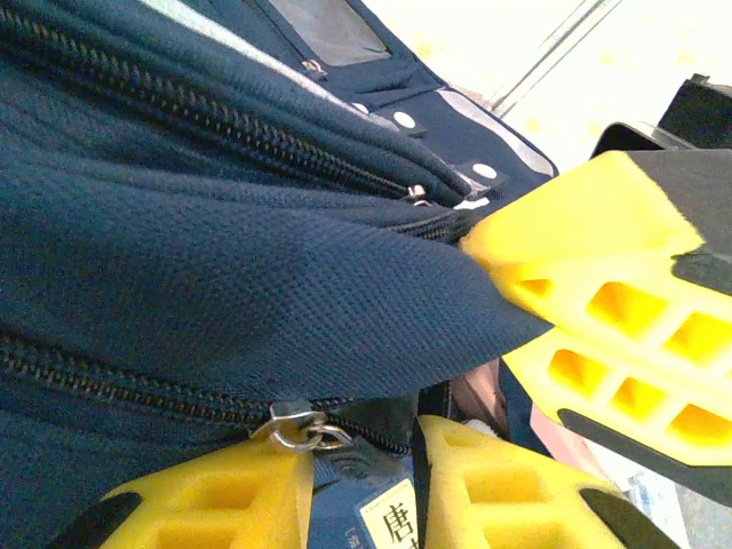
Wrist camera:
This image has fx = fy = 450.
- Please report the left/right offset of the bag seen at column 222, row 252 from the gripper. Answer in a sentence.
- The left/right gap between the gripper fingers and the bag seen at column 222, row 252 measures 0.8 in left.
